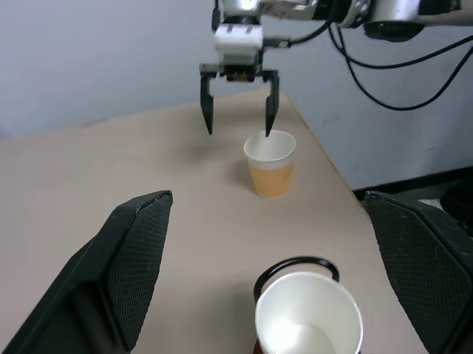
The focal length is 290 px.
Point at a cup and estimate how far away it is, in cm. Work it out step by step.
Pixel: (276, 178)
Edge pixels: (263, 196), (272, 130)
Span in pixels = sqrt((272 - 263)**2 + (196 - 130)**2) = 67 px
Physical span ~ 9.7 cm
Depth = focal length * physical span / span in pixels = 290 * 9.7 / 67 = 42.0 cm
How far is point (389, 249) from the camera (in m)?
0.087
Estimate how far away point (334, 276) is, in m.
0.228
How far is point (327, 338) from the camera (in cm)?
24.6
